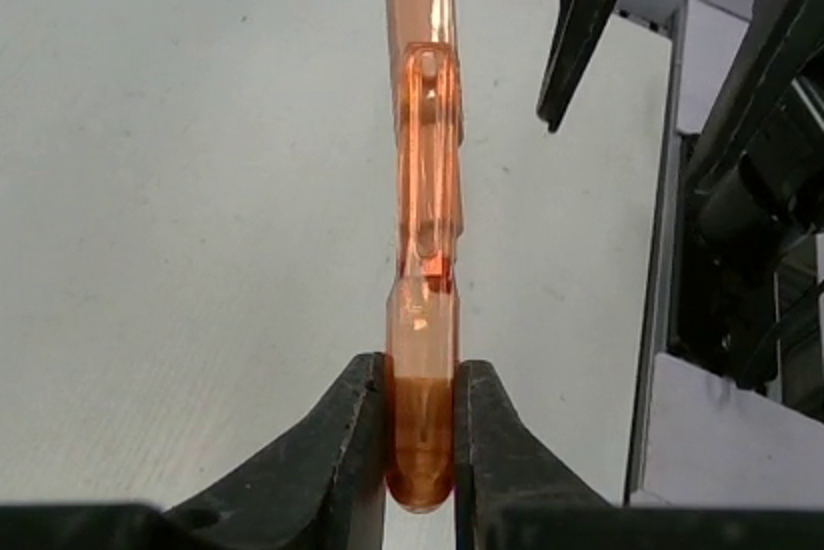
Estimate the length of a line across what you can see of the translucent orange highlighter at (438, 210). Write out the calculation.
Physical size ≈ 1.1 cm
Edge pixels: (399, 211), (461, 210)
Apparent size = √((461 − 399)² + (211 − 210)²) = 62 px
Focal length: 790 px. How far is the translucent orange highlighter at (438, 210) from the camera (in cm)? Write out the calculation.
Depth = focal length × physical size ÷ apparent size = 790 × 1.1 ÷ 62 = 14.0 cm
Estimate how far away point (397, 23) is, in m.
0.152
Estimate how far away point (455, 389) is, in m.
0.127
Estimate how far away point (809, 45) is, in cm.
13.5
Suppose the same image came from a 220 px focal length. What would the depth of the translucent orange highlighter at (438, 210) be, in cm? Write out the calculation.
Depth = focal length × physical size ÷ apparent size = 220 × 1.1 ÷ 62 = 3.9 cm
